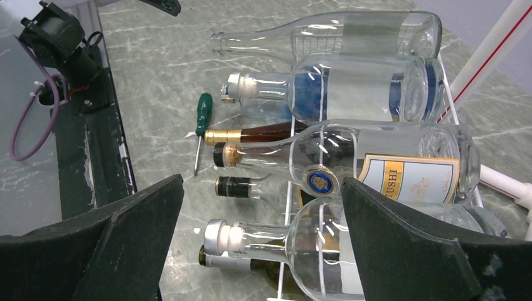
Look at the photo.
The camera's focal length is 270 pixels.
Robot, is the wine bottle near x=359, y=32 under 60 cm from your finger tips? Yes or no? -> Yes
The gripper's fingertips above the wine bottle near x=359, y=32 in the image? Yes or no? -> No
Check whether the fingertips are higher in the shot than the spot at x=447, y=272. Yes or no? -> Yes
